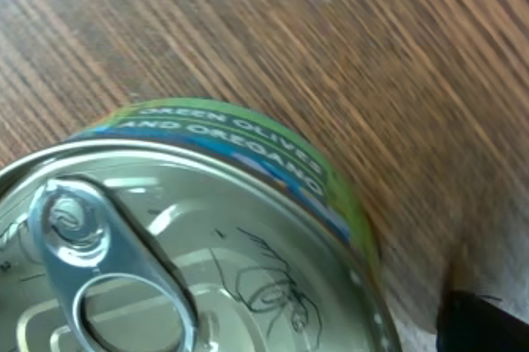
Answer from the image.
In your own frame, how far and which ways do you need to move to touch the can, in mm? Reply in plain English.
The fingertips will meet the can after a gripper-frame move of 5 mm to the left, 18 mm up and 13 mm back.
